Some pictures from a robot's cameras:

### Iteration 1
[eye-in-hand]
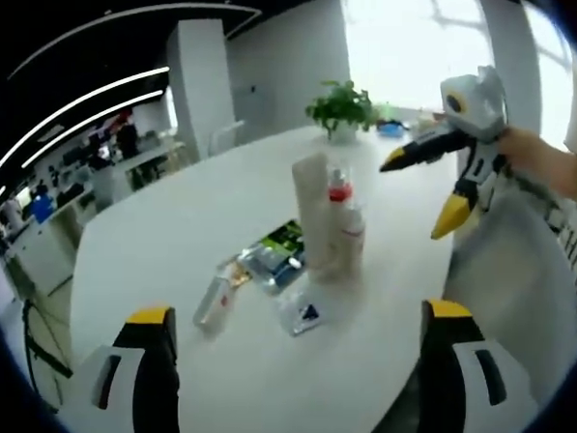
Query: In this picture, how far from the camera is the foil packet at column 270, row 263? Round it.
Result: 0.3m

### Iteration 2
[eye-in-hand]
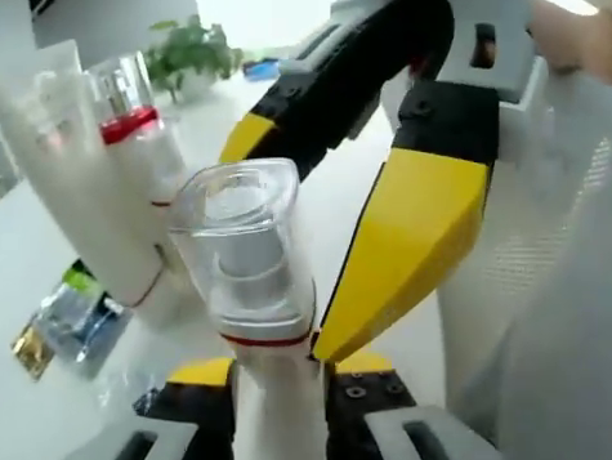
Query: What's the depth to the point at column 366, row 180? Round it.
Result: 0.3m
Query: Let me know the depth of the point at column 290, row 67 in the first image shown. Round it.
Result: 2.4m

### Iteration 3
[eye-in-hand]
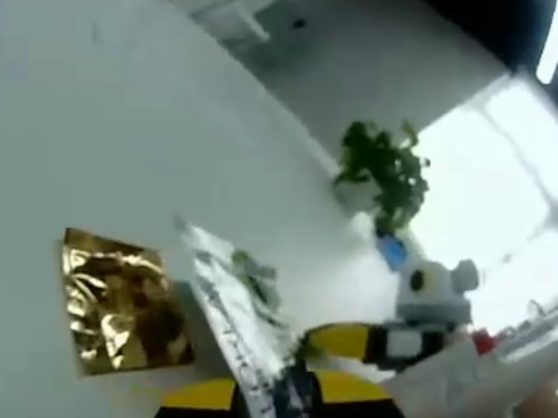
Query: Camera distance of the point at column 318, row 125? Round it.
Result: 2.7m
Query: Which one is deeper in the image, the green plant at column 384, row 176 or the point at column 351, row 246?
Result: the green plant at column 384, row 176
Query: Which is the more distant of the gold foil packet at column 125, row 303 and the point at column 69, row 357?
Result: the gold foil packet at column 125, row 303
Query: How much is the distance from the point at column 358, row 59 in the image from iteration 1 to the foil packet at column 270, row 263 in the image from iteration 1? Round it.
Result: 2.6m
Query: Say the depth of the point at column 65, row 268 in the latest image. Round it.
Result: 0.1m
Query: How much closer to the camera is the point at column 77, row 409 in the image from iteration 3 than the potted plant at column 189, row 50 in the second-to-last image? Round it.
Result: 0.6m
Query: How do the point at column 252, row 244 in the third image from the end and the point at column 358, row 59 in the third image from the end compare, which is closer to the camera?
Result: the point at column 252, row 244 in the third image from the end
